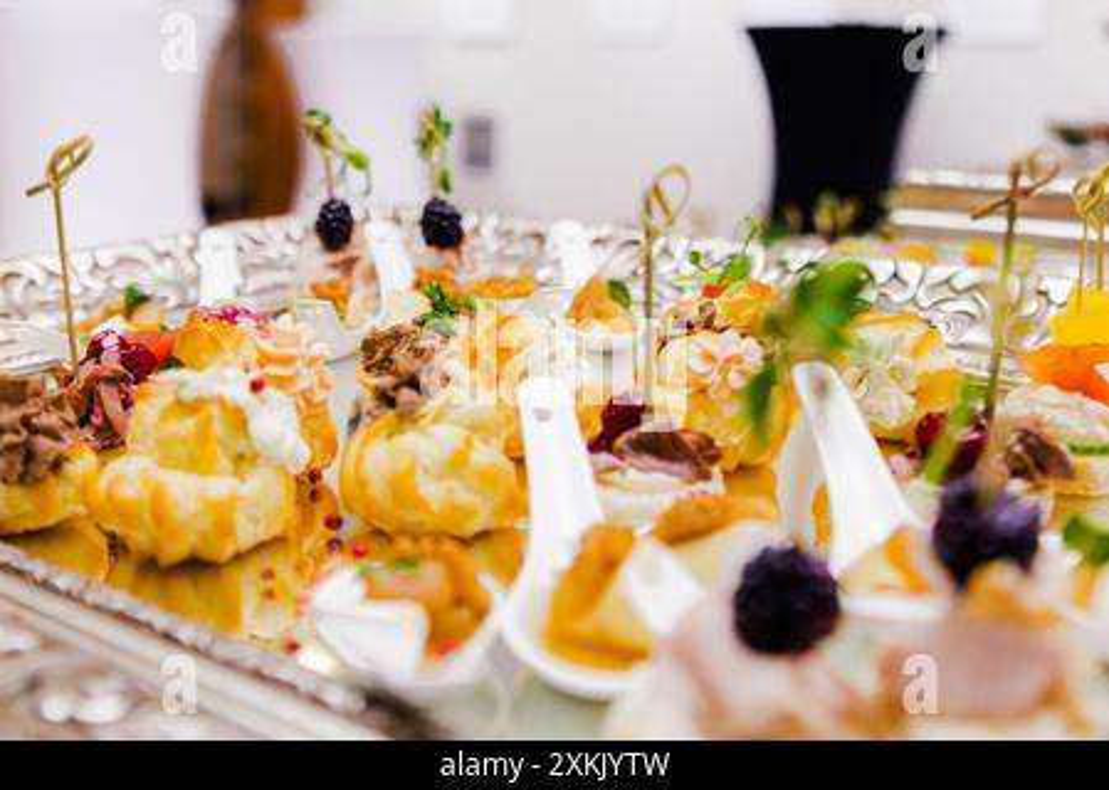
The true width of the blackberry seen at (x=984, y=529) is 2.2cm.
